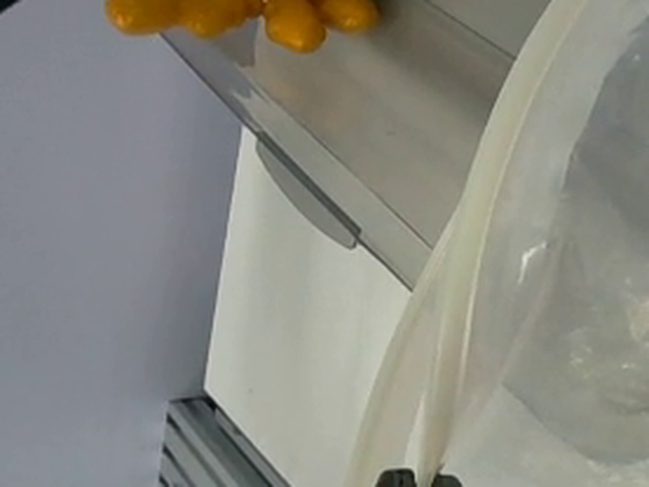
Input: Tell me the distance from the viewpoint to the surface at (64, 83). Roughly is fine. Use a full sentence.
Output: From the viewpoint of this photo, the surface at (64, 83) is 610 millimetres away.
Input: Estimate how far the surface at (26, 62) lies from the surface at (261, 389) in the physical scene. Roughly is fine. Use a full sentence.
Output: The surface at (26, 62) lies at a distance from the surface at (261, 389) of about 247 millimetres.
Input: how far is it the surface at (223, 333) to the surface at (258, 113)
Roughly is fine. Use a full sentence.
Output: The Euclidean distance from the surface at (223, 333) to the surface at (258, 113) measures 267 millimetres.
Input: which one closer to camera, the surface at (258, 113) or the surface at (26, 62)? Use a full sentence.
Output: Depth-wise, of the surface at (258, 113) and the surface at (26, 62), the nearer is the surface at (258, 113).
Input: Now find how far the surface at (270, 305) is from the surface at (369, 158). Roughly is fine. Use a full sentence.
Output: The Euclidean distance from the surface at (369, 158) to the surface at (270, 305) measures 230 millimetres.
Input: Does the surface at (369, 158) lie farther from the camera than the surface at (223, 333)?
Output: no
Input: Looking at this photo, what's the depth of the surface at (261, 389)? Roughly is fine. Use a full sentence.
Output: The surface at (261, 389) lies at roughly 622 millimetres from the camera.
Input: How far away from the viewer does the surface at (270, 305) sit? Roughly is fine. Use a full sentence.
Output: The camera's distance to the surface at (270, 305) comes out to 610 millimetres.
